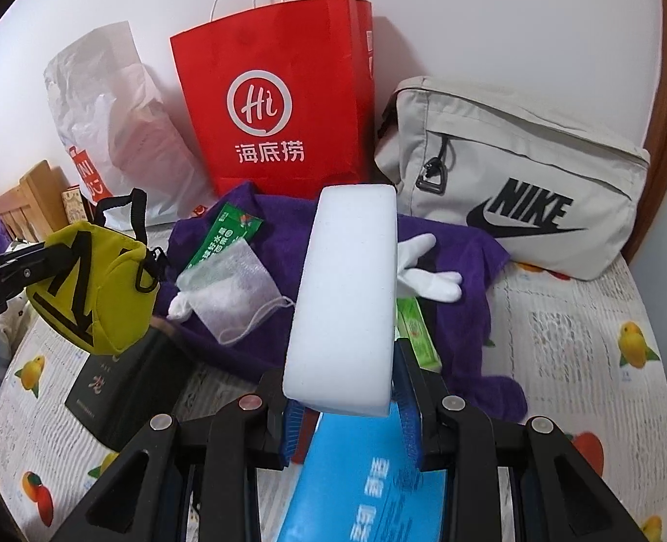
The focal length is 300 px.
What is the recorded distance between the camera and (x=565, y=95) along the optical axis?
284 mm

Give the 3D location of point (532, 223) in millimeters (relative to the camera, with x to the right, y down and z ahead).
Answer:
(208, -50, 263)

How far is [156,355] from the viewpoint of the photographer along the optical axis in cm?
20.4

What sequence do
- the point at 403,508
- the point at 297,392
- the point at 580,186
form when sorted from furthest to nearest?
the point at 580,186 > the point at 403,508 > the point at 297,392

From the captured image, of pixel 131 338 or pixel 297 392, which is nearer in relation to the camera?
pixel 297 392

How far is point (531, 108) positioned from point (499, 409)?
0.302 meters

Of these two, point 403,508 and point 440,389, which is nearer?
point 440,389

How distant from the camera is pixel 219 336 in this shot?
26.0 centimetres

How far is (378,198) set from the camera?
10.7 cm

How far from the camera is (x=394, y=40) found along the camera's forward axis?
31.1cm

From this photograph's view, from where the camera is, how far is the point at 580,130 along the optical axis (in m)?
0.215

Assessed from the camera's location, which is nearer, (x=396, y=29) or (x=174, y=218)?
(x=396, y=29)

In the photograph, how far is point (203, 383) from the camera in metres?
0.243

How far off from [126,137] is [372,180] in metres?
0.345

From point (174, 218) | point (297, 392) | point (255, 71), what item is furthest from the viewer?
point (174, 218)

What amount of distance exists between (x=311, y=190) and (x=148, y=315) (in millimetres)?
272

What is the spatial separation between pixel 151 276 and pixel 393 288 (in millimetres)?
136

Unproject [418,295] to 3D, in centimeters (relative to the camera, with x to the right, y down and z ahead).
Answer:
(8.0, 2.3, 27.5)

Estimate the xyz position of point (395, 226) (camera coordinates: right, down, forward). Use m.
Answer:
(0.022, -0.015, 0.102)

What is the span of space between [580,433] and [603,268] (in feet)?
0.702

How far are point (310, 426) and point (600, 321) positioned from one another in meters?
0.325

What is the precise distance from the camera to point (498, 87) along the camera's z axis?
0.907ft

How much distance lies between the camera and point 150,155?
34.0cm
